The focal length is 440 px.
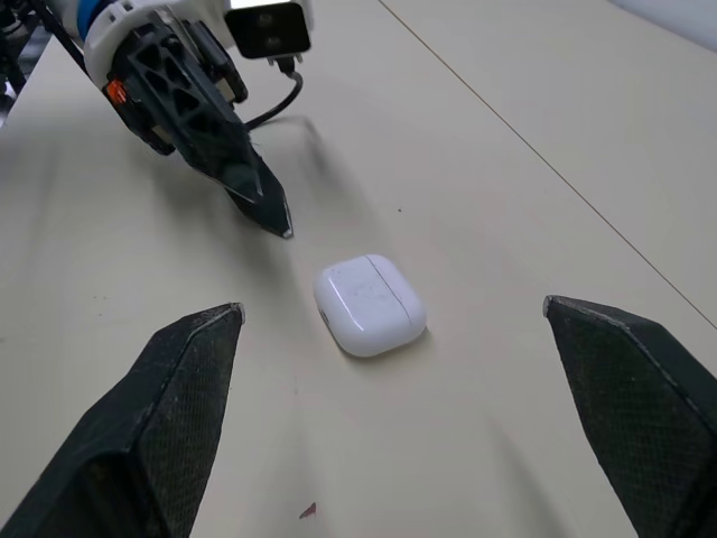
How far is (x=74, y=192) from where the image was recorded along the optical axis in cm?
27.7

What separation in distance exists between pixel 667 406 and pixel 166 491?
0.246 feet

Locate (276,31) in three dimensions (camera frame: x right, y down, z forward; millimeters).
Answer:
(-45, -127, 230)

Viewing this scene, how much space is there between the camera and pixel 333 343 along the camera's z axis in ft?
0.704

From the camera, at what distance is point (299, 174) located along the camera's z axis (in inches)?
12.10

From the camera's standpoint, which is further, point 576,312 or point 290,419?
point 290,419

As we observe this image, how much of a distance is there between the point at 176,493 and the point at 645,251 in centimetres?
30.2

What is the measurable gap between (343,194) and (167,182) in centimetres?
11.7

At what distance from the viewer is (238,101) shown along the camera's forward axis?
0.805 ft

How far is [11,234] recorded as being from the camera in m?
0.248

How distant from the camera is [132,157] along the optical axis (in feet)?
1.005

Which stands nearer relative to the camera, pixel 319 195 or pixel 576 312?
pixel 576 312

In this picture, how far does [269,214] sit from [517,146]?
8.48 inches

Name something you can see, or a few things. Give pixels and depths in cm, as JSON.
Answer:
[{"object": "case", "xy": [370, 304], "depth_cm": 21.6}]

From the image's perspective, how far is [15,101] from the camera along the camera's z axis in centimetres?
34.7

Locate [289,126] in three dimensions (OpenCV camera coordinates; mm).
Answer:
(-57, -115, 347)

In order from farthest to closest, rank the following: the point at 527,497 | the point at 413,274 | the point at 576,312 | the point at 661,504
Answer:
the point at 413,274
the point at 527,497
the point at 576,312
the point at 661,504

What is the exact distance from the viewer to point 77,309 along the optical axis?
21.8cm
